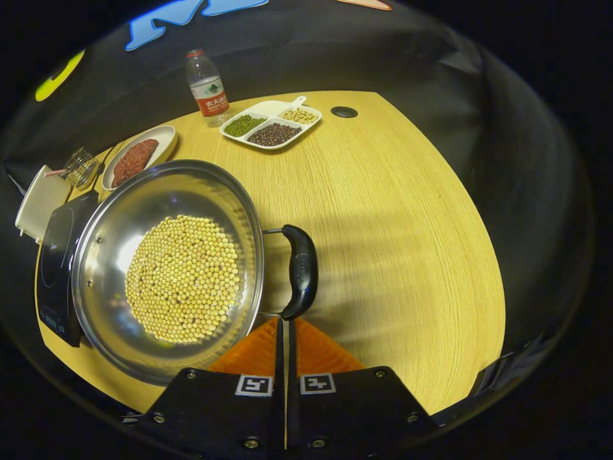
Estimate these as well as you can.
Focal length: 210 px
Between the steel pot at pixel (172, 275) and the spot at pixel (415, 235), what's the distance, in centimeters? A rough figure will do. The distance is about 29cm.
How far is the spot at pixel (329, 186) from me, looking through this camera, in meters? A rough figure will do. Depth: 0.25m.
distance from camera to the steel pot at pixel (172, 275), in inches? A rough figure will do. I'd estimate 8in.
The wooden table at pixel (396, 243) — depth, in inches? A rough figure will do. 8in or so.
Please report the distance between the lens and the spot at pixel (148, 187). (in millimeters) About 204mm.
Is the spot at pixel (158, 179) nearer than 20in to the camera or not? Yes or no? Yes.
